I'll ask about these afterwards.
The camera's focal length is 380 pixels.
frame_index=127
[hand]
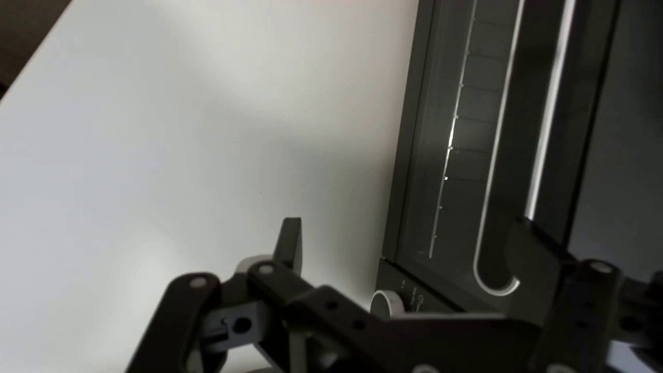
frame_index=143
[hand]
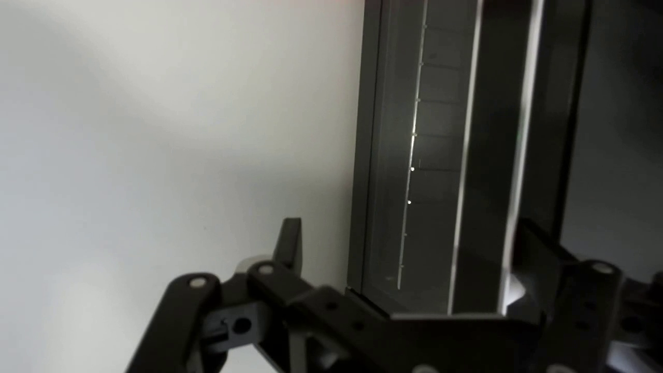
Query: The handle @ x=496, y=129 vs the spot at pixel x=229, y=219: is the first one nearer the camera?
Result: yes
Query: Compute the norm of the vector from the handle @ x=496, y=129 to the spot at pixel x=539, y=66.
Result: 0.032 m
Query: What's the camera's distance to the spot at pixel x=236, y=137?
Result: 0.313 m
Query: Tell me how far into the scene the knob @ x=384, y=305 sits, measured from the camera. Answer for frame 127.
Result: 0.327 m
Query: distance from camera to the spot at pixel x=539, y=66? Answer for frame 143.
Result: 0.155 m
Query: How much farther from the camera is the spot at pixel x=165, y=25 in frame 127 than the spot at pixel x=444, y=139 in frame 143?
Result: 0.044 m
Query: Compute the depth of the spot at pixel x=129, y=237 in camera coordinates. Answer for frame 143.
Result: 0.300 m
